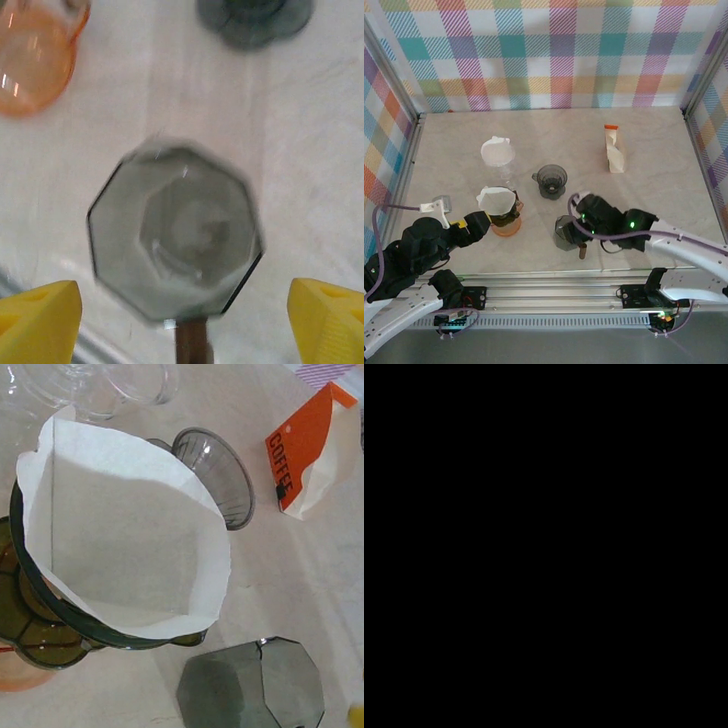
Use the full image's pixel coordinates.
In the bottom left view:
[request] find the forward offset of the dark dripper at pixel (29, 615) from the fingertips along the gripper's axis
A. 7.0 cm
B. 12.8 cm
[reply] B. 12.8 cm
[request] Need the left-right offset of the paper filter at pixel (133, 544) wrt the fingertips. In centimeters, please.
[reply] Left: 1.4 cm.
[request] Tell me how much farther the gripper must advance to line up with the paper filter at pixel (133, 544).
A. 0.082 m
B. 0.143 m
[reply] B. 0.143 m
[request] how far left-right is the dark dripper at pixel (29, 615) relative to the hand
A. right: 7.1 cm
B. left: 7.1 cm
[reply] B. left: 7.1 cm
